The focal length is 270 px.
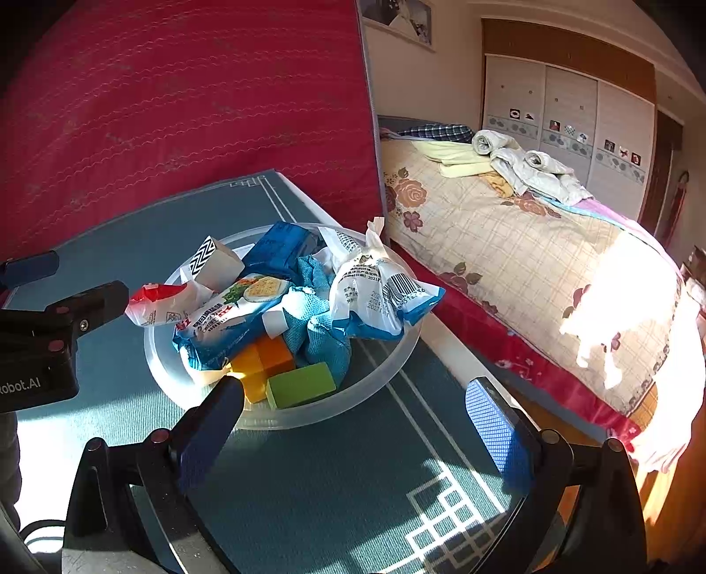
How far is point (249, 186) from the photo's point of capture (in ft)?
1.74

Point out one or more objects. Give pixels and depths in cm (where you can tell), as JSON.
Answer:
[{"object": "floral cover", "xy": [508, 265], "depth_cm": 80.6}, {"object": "clear round bowl", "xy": [397, 360]}, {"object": "blue-white snack bag", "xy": [230, 316], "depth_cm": 15.8}, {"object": "red packet", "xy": [155, 303], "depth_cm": 14.3}, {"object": "white barcoded bag", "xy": [380, 292], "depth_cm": 15.8}, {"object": "blue cloth", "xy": [316, 309], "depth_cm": 17.1}]

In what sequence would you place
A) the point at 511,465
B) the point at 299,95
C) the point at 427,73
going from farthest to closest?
the point at 427,73, the point at 299,95, the point at 511,465

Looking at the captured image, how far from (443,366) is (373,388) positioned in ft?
0.26

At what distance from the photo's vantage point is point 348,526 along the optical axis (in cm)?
11.4

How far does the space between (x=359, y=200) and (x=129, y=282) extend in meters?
0.73

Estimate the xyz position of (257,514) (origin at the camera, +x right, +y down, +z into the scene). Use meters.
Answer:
(-0.056, 0.125, 0.114)

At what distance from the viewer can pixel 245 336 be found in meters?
0.16

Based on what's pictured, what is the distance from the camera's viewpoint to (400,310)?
0.16m

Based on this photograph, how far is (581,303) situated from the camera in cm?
65.7

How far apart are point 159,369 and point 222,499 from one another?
0.10 m

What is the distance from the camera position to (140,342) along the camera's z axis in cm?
19.5

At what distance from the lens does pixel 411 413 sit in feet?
0.56

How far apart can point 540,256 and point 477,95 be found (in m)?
3.10

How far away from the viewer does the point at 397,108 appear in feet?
8.11

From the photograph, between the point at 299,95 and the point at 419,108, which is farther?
the point at 419,108

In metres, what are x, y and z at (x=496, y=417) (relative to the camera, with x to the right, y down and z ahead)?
(0.051, 0.042, 0.081)

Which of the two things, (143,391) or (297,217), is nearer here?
(143,391)
